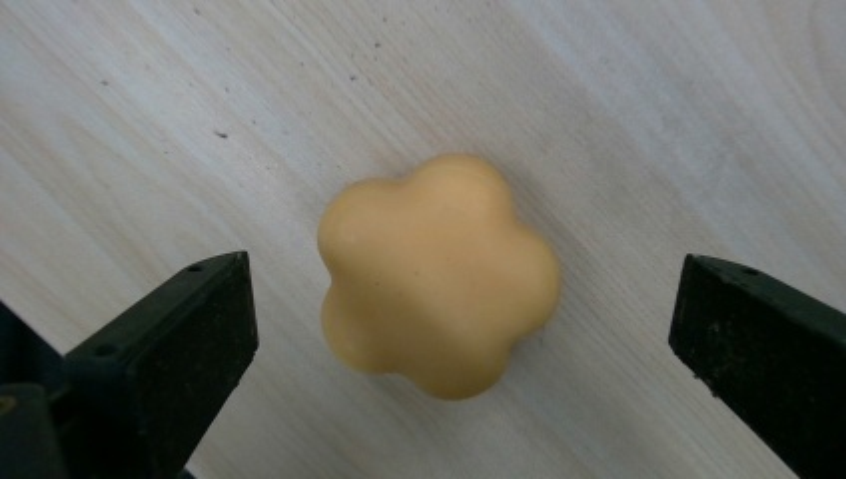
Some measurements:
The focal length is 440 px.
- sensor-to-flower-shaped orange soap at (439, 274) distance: 102 mm.
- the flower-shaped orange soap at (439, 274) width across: 57 mm.
